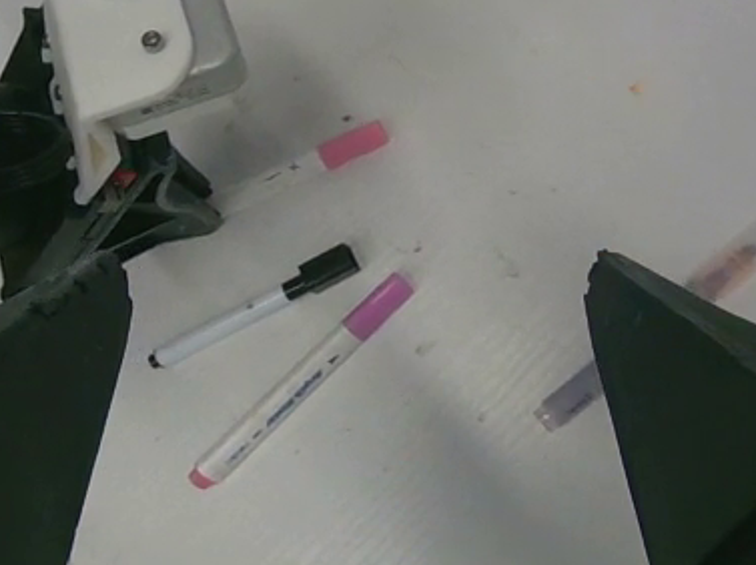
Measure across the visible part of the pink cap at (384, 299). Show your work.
Real span ≈ 3.2 cm
Opposite edges: (351, 333), (405, 279)
Apparent span = sqrt((405 - 351)^2 + (333 - 279)^2) = 76 px
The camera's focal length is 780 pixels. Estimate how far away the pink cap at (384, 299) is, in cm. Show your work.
Distance = focal length * real span / apparent span = 780 * 3.2 / 76 = 32.8 cm
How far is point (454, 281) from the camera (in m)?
0.330
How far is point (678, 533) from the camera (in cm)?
10.7
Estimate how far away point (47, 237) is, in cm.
25.8
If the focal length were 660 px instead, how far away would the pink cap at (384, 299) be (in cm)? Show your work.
Distance = focal length * real span / apparent span = 660 * 3.2 / 76 = 27.8 cm
